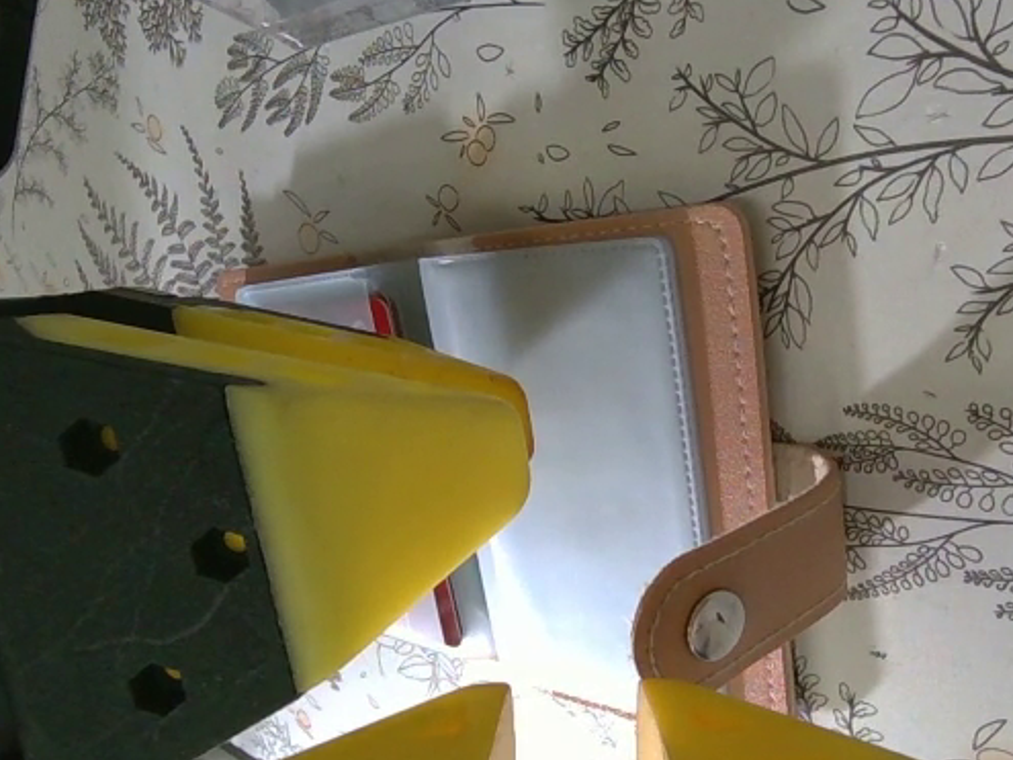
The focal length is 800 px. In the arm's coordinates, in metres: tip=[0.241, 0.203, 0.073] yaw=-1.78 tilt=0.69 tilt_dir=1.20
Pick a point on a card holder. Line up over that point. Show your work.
Card holder: pixel (649, 451)
Where the gripper would land: (800, 523)
Offset right in the picture ≈ -0.024 m
Offset up in the picture ≈ 0.011 m
Picture right, in the arm's axes = (cos(yaw), sin(yaw)) = (cos(-1.78), sin(-1.78)) = (-0.208, -0.978)
Picture up, in the arm's axes = (-sin(yaw), cos(yaw)) = (0.978, -0.208)
Move = offset right × picture right + offset up × picture up = -0.024 × (-0.208, -0.978) + 0.011 × (0.978, -0.208) = (0.016, 0.021) m
Target = tip + move = (0.241, 0.203) + (0.016, 0.021) = (0.257, 0.224) m
Distance to move = √(0.016² + 0.021²) = 0.026 m
Already lined up (within 0.02 m)? 0.026 ≥ 0.02, so no
